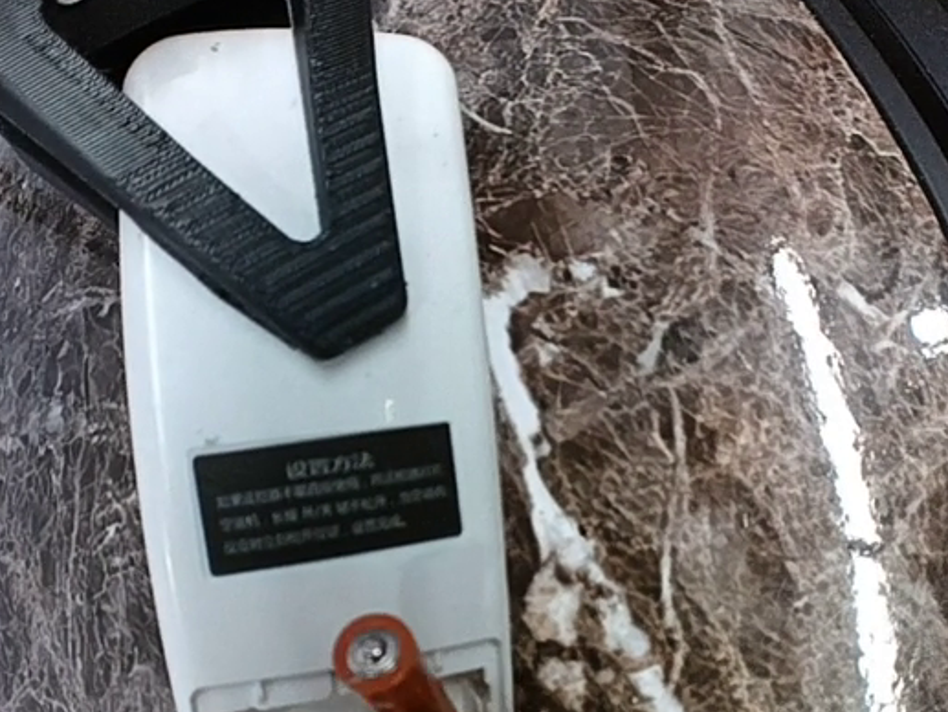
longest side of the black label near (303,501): 3.6 cm
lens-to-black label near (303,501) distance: 8.4 cm
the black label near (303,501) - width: 1.6 cm
